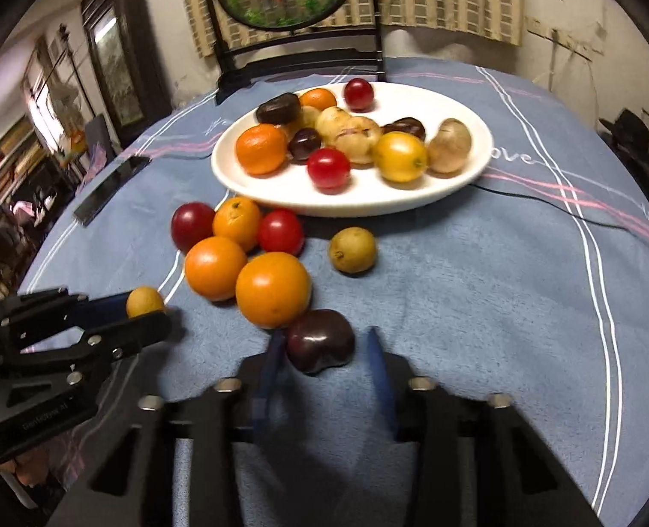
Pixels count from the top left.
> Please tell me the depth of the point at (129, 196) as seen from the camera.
10.7 in.
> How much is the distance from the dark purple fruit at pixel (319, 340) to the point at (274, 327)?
1.1 in.
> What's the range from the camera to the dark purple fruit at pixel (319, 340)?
4.3 in.
